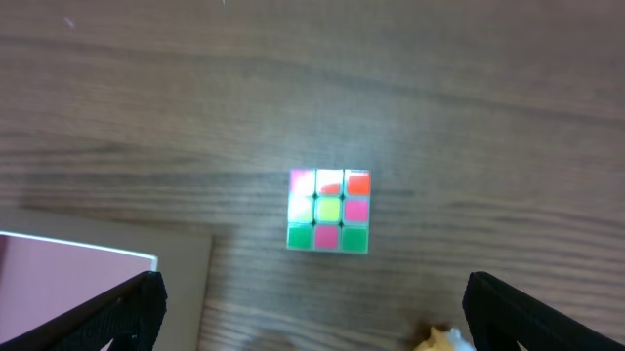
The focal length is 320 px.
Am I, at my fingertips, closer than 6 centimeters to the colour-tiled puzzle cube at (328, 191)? No
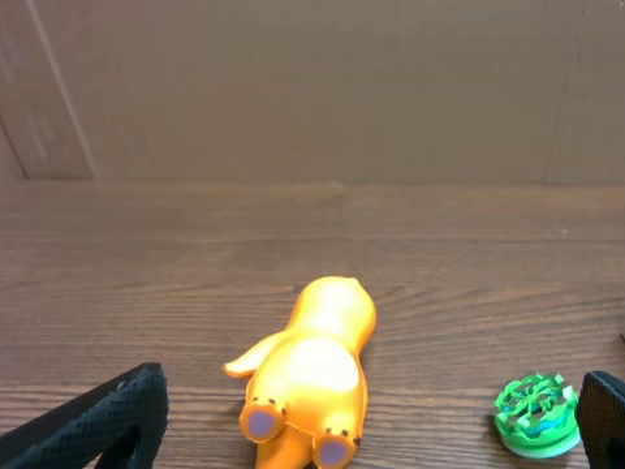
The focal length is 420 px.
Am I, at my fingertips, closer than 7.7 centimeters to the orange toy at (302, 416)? No
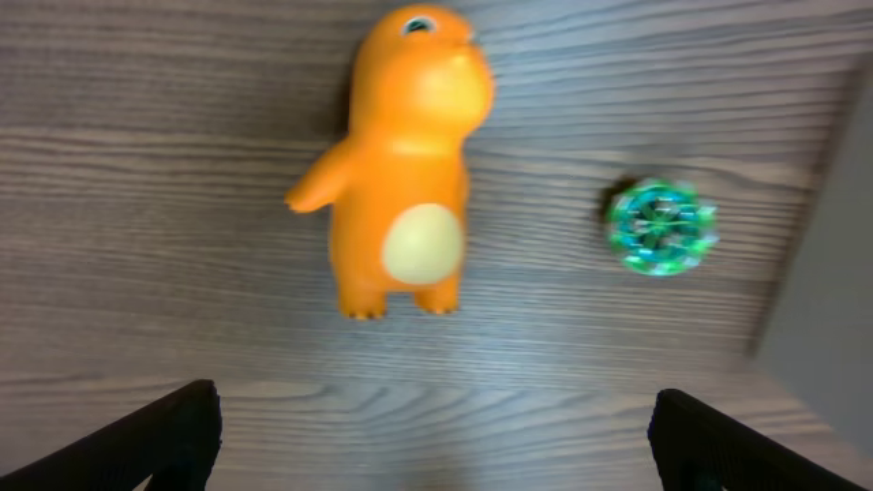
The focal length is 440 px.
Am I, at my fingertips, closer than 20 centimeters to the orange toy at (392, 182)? Yes
